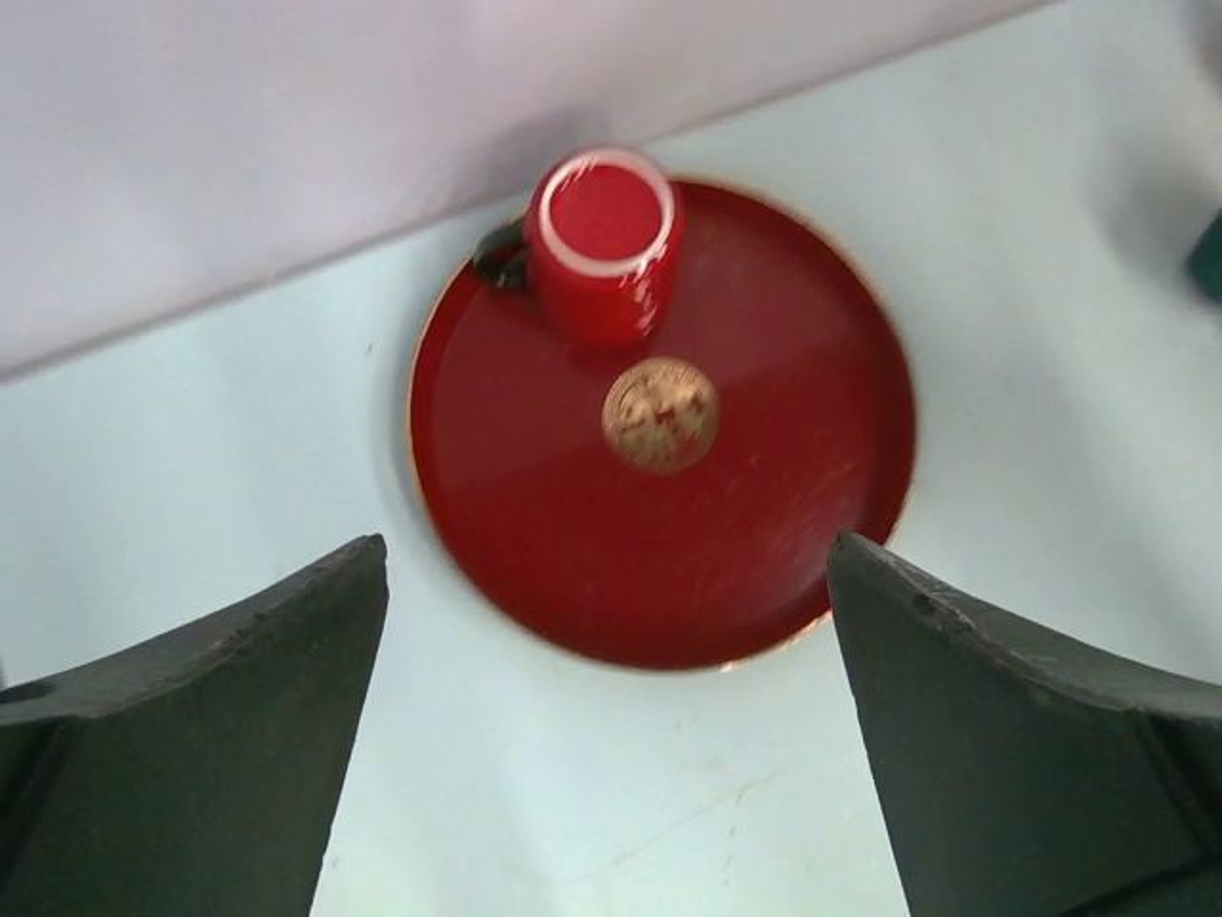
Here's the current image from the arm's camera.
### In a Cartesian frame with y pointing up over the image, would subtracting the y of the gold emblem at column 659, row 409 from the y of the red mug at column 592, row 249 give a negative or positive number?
Positive.

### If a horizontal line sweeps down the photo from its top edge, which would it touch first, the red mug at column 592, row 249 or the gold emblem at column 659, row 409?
The red mug.

